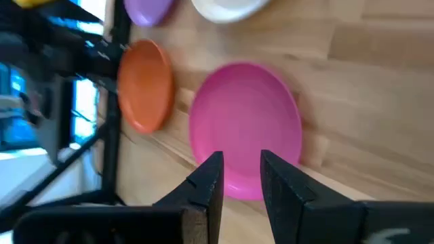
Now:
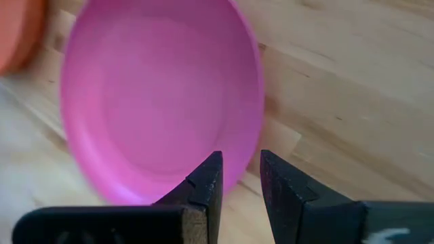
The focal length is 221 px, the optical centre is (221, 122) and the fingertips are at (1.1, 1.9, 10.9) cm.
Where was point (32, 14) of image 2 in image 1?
[170, 94]
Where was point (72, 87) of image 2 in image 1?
[196, 127]
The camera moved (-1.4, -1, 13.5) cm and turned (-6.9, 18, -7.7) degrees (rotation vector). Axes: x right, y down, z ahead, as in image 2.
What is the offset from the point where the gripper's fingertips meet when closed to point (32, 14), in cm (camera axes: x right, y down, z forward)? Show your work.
Same point in image 1: (170, 94)
Lens distortion: small
Corrected for the turn = (170, 94) rotated by (6.9, -18, 7.7) degrees = (93, 48)
Parallax in x = 93 - 32 = 61 px
Pixels from centre = 93 - 221 = -128 px
Depth = (focal length · move right - pixels from centre · move ahead) / parallax = (221 · (-1.4) - (-128) · 13.5) / 61 = (-309.4 - (-1728)) / 61 = 1418.6 / 61 = 23.3 cm
Right of the camera ≈ -20.3 cm
Down from the camera ≈ -11.6 cm
Offset = (right, down, depth) - fingertips = (-20.3, -11.6, 23.3) - (1.1, 1.9, 10.9) = (-21.4, -13.5, 12.4) cm
Between the fingers? no
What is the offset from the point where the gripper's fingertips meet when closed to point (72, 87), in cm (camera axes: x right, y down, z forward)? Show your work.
Same point in image 1: (196, 127)
Lens distortion: small
Corrected for the turn = (196, 127) rotated by (6.9, -18, 7.7) degrees = (122, 91)
Parallax in x = 122 - 72 = 50 px
Pixels from centre = 122 - 221 = -99 px
Depth = (focal length · move right - pixels from centre · move ahead) / parallax = (221 · (-1.4) - (-99) · 13.5) / 50 = (-309.4 - (-1336.5)) / 50 = 1027.1 / 50 = 20.5 cm
Right of the camera ≈ -14.0 cm
Down from the camera ≈ -3.3 cm
Offset = (right, down, depth) - fingertips = (-14.0, -3.3, 20.5) - (1.1, 1.9, 10.9) = (-15.1, -5.2, 9.6) cm
Between the fingers? no
